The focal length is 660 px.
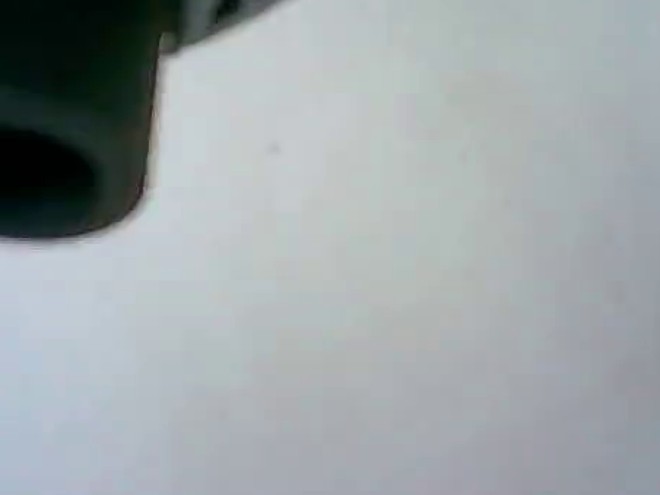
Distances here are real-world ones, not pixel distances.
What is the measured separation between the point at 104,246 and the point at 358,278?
0.090m

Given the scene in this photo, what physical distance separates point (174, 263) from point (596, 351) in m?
0.143

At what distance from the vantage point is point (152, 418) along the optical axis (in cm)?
24.8

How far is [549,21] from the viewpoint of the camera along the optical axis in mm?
195

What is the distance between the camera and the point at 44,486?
0.862 ft

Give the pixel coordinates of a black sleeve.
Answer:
(15, 146)

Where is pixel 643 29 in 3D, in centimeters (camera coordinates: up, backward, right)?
(6.2, -19.3, 8.9)

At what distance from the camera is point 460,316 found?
223 mm

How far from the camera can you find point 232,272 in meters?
0.228

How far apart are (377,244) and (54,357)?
0.129m

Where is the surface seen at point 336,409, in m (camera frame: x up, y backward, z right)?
(-0.058, -0.239, 0.002)

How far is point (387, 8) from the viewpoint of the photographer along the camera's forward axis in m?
0.198

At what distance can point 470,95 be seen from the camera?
0.666ft

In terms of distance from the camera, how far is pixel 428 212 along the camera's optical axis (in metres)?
0.215

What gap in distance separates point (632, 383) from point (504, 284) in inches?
2.07
